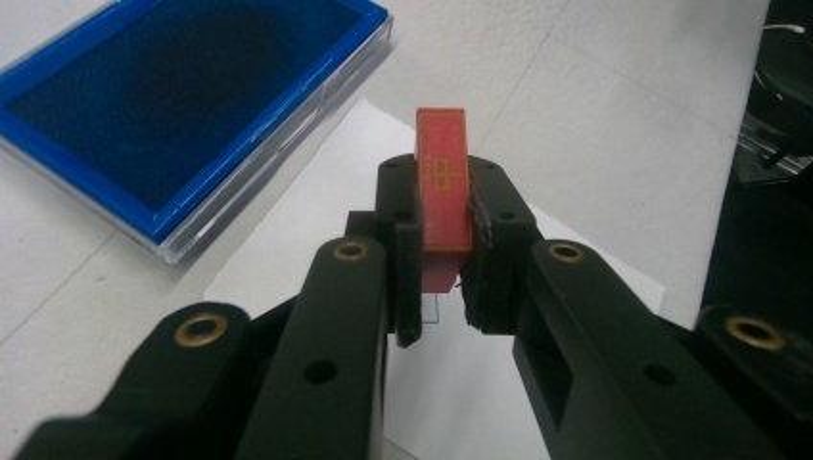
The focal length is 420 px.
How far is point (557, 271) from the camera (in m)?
0.074
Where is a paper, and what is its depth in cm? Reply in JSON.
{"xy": [459, 407], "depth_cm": 13.4}
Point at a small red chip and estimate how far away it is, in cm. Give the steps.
Location: (441, 154)
Endpoints: (440, 109), (448, 289)
Size in the image = sqrt((448 - 440)**2 + (289 - 109)**2) = 180 px
Actual size ~ 4.6 cm
Depth = focal length * actual size / size in the image = 420 * 4.6 / 180 = 10.7 cm
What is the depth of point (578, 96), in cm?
20.0
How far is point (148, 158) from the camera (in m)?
0.138
